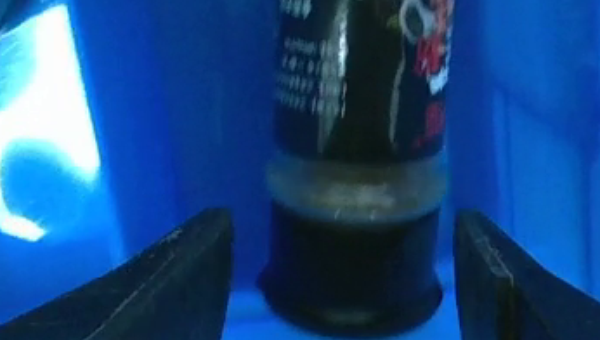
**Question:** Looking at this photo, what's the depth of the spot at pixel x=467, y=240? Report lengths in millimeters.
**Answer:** It's 130 mm away.

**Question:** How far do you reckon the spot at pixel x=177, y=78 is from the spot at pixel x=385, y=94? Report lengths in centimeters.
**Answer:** About 6.5 cm, straight-line.

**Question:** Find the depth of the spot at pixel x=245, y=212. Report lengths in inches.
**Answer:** About 7.5 in.

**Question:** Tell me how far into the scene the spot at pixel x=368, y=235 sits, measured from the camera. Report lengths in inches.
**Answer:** 5.4 in or so.

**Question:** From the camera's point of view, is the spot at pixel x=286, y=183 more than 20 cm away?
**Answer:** no

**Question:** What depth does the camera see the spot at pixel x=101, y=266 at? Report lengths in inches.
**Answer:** Around 7.6 in.

